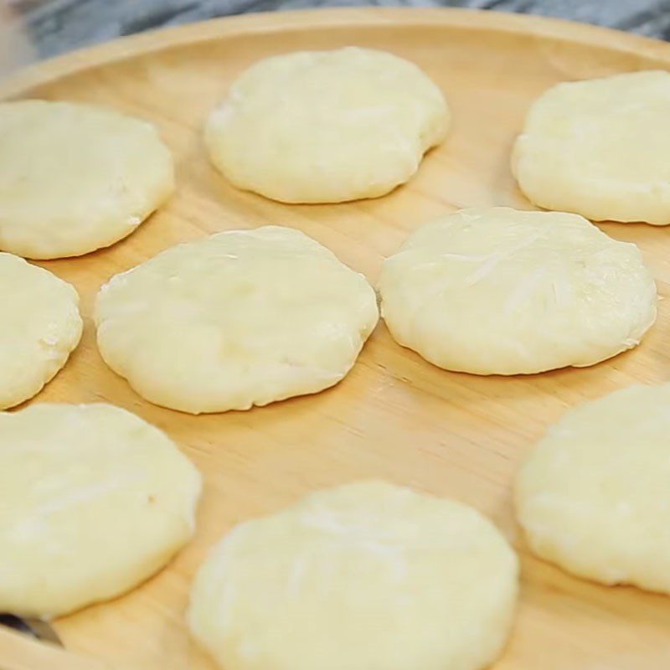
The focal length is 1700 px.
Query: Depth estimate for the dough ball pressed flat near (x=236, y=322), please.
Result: 47.3 cm
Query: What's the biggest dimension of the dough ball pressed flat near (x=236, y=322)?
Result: 7.8 cm
